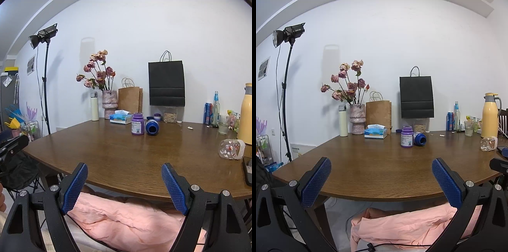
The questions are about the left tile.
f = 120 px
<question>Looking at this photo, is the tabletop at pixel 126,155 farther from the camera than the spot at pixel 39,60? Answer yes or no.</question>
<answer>no</answer>
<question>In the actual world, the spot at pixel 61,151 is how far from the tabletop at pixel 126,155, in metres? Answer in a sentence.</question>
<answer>The actual distance between the spot at pixel 61,151 and the tabletop at pixel 126,155 is close to 0.243 metres.</answer>
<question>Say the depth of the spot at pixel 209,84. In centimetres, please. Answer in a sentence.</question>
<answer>The spot at pixel 209,84 has a depth from the camera of 72.5 centimetres.</answer>
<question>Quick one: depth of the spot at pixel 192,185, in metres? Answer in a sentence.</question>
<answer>The distance from the camera to the spot at pixel 192,185 is 0.071 metres.</answer>
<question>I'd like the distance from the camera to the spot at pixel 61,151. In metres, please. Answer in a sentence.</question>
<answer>The range from the camera to the spot at pixel 61,151 is 0.388 metres.</answer>
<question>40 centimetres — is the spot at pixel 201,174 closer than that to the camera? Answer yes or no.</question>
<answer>yes</answer>
